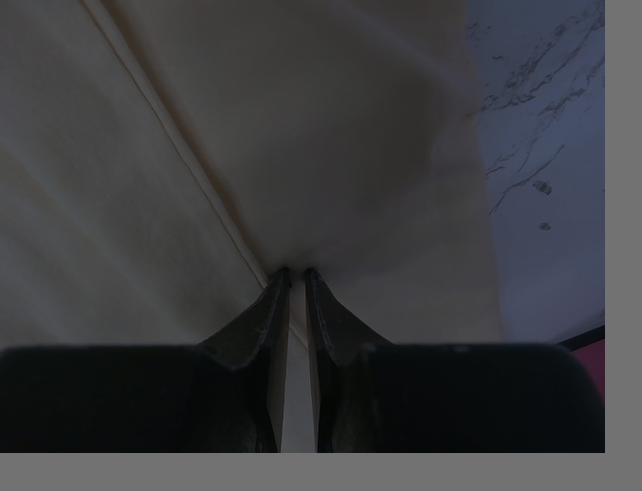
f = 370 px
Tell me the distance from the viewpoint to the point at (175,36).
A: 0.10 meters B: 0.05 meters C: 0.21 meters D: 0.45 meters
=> A
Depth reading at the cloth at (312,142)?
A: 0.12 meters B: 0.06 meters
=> A
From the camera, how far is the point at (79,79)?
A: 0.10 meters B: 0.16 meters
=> A
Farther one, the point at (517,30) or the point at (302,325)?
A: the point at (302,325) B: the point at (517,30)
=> A
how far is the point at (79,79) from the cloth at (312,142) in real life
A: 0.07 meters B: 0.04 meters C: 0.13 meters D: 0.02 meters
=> A
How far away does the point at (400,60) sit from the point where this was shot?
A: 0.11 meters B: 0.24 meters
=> A
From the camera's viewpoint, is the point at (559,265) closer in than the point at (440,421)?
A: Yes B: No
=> B
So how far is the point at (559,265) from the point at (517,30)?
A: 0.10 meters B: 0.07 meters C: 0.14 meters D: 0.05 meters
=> C
